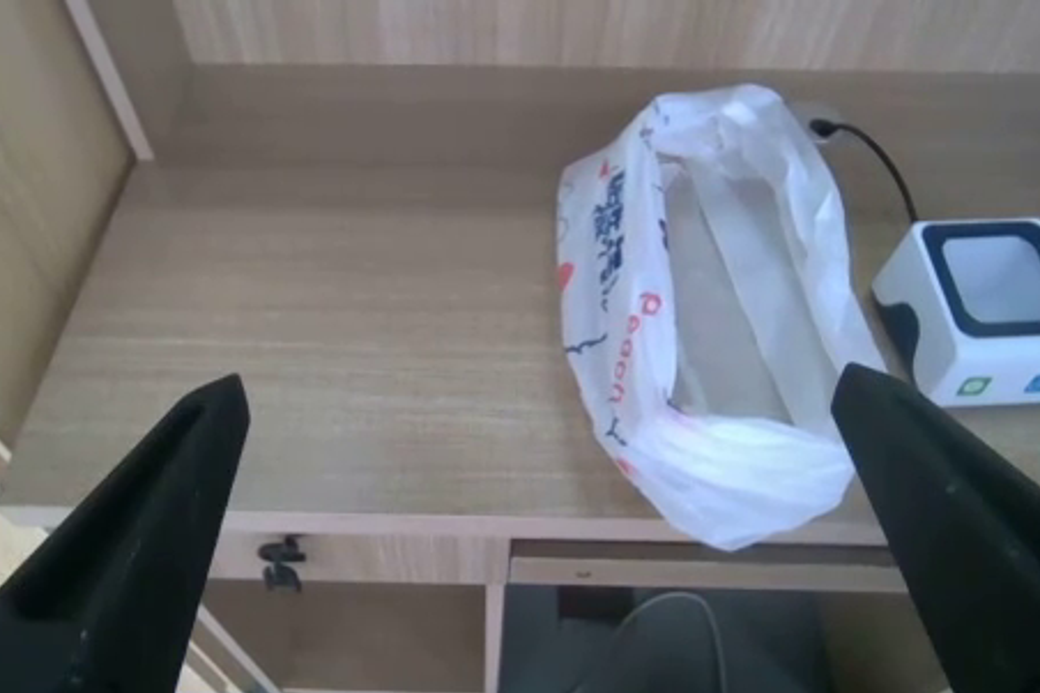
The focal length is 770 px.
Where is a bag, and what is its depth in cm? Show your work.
Location: (714, 323)
Opposite edges: (569, 355), (848, 284)
Span in pixels = sqrt((848 - 569)**2 + (355 - 284)**2) = 288 px
Actual span ~ 18.4 cm
Depth = focal length * actual span / span in pixels = 770 * 18.4 / 288 = 49.2 cm
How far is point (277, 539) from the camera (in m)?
0.48
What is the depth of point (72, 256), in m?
0.56
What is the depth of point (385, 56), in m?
0.69
